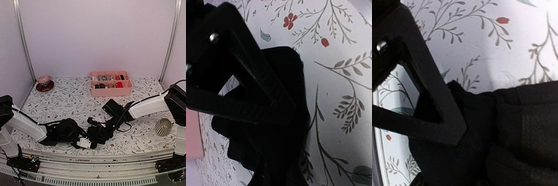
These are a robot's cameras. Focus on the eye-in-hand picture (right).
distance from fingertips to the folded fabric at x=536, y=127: 63 millimeters
